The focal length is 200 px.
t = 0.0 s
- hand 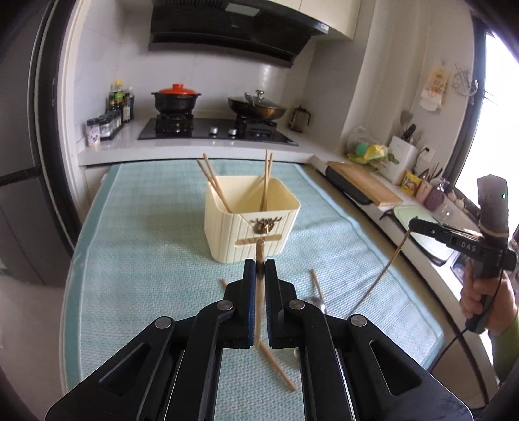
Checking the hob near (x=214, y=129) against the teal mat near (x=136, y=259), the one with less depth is the teal mat.
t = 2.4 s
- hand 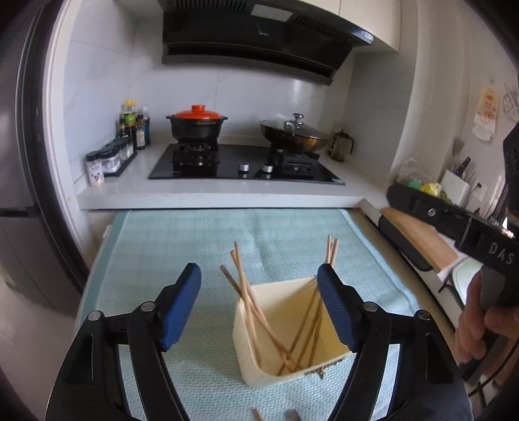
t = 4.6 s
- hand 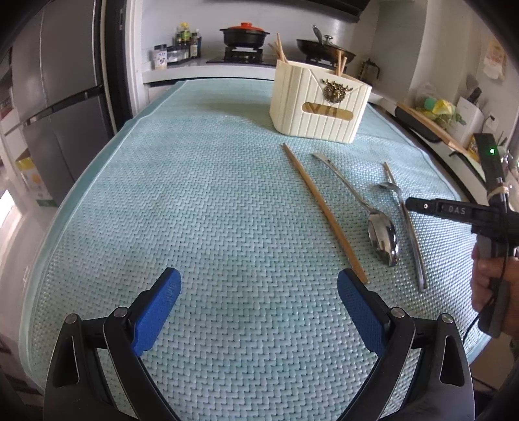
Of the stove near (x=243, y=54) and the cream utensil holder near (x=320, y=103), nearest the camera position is the cream utensil holder.
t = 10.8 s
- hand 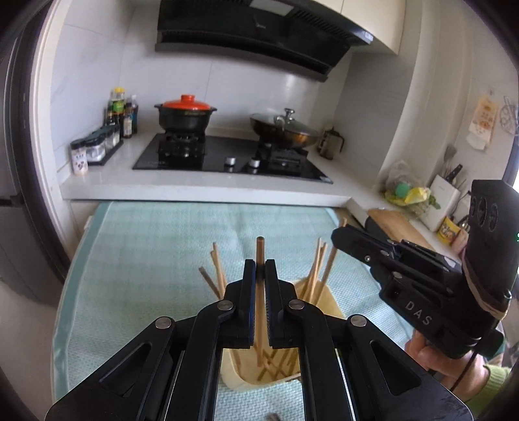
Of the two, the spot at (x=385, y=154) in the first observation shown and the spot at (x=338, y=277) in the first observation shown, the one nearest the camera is the spot at (x=338, y=277) in the first observation shown.
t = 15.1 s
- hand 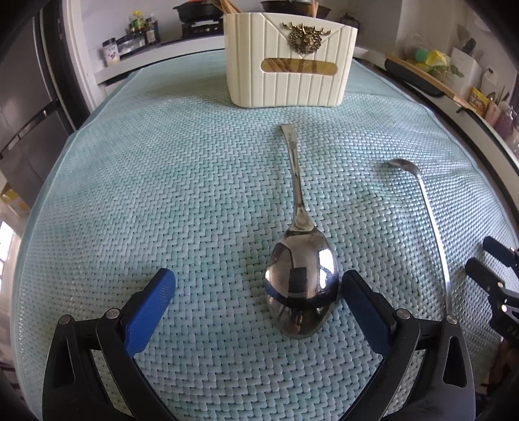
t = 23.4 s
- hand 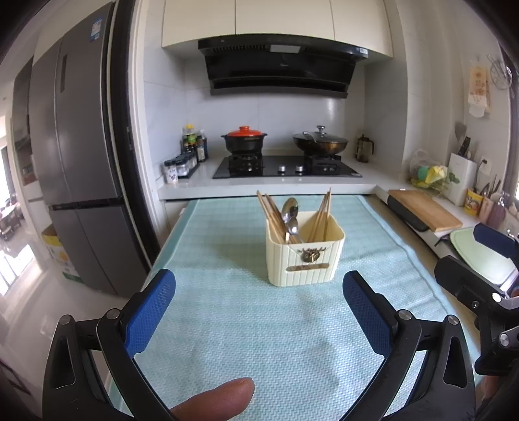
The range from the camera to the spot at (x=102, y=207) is 31.3 in.
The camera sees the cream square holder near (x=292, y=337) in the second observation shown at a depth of 11.0 in.
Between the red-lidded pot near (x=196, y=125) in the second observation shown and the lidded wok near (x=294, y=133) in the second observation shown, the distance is 14.0 in.
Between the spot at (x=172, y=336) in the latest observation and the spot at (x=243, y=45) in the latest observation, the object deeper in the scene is the spot at (x=243, y=45) in the latest observation.
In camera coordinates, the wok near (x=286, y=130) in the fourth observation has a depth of 26.6 in.
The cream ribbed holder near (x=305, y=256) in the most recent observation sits 15.2 in from the camera.
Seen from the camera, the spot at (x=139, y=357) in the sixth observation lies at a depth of 10.1 in.
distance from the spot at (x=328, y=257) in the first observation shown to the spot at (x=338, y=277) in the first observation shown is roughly 2.4 in
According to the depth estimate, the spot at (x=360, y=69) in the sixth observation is 39.5 in from the camera.
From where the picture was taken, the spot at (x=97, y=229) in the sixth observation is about 33.7 in away.
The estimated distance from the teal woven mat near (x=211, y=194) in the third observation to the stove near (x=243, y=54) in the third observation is 35.0 in.
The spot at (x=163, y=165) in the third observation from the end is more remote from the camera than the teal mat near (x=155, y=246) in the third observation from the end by 6.9 in.
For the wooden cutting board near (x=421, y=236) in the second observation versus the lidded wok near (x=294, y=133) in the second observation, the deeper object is the lidded wok.
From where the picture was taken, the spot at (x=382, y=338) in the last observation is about 2.3 in away.
